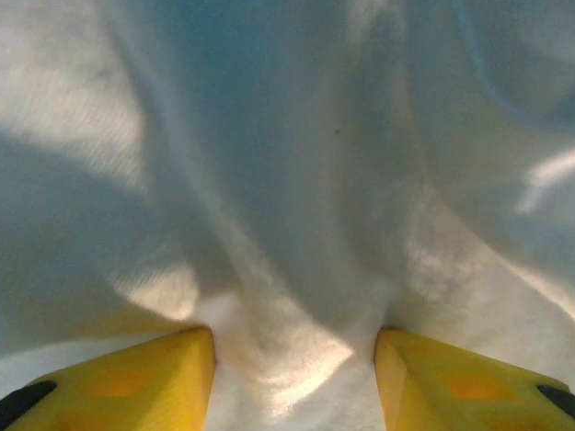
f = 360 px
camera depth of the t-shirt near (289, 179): 7.3 cm.
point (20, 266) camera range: 8.1 cm.
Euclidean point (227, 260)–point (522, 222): 6.7 cm.
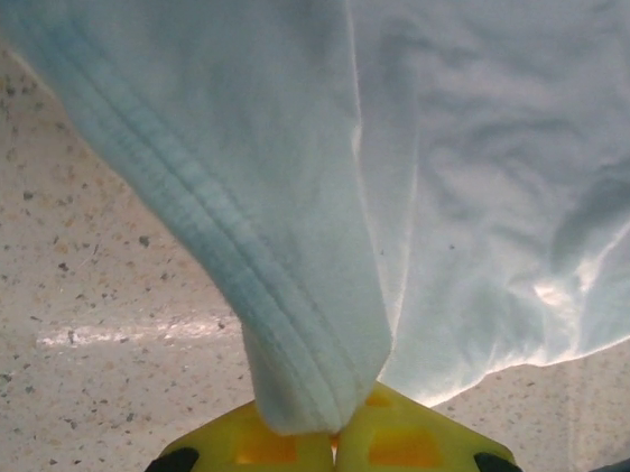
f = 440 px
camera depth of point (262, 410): 7.4 cm.
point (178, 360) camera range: 17.9 cm.
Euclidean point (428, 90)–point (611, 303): 17.9 cm.
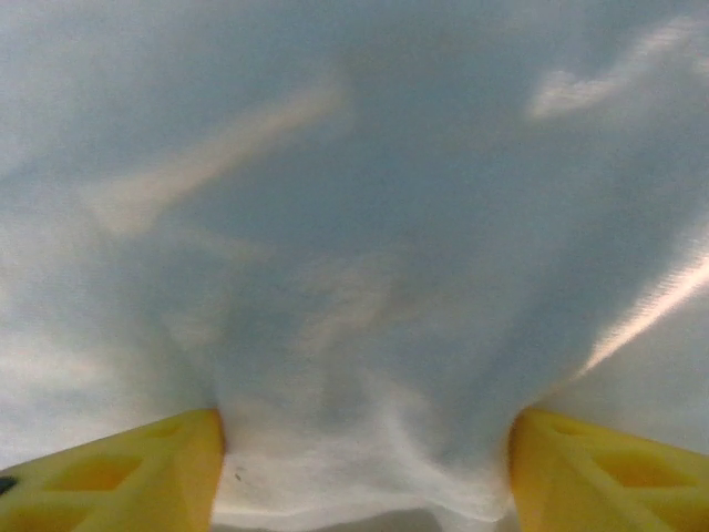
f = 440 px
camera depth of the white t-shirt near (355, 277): 8.6 cm.
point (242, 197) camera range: 8.2 cm.
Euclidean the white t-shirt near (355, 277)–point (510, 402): 4.3 cm.
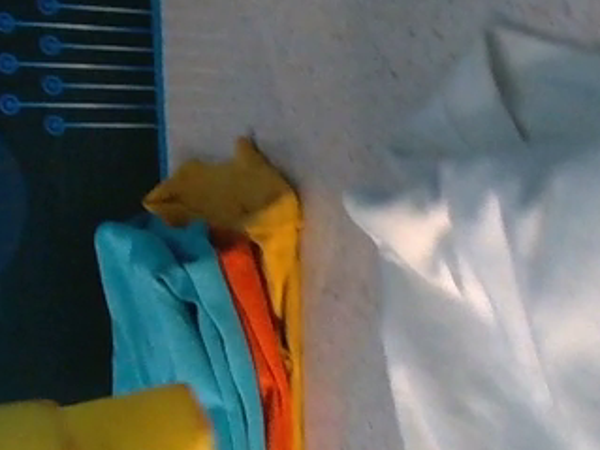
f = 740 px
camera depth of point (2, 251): 67.0 cm.
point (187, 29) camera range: 58.9 cm.
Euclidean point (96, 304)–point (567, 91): 56.5 cm.
